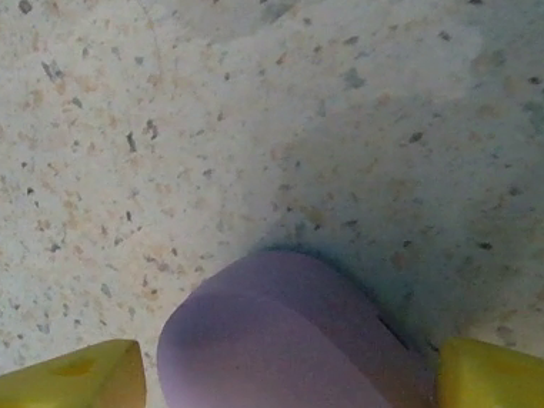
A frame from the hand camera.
Query: how far away is point (441, 90) from the camera in this shot
Answer in cm.
Result: 9.3
Query: Quick one: depth of point (464, 151) in cm?
Result: 9.4
Query: By how much does the camera's distance to point (49, 226) exceed its distance to point (9, 384) in cm?
Result: 6.5
Query: What distance is point (9, 23) from the camera at in cm?
Result: 12.6
Query: Depth of point (160, 183) from the viewer in cm?
Result: 12.3
